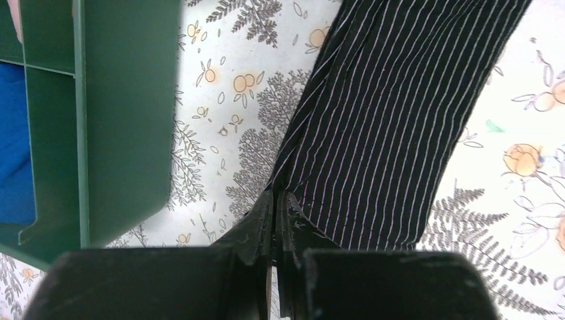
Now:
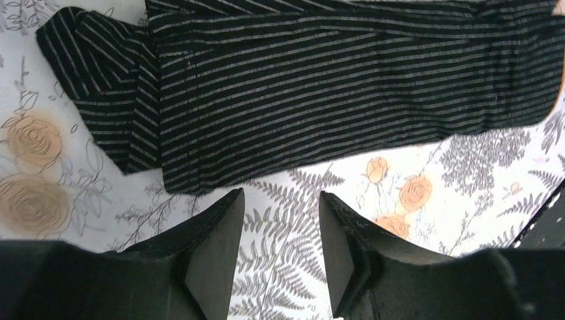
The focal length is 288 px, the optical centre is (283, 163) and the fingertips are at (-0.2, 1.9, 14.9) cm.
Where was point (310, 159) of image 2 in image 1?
[434, 182]
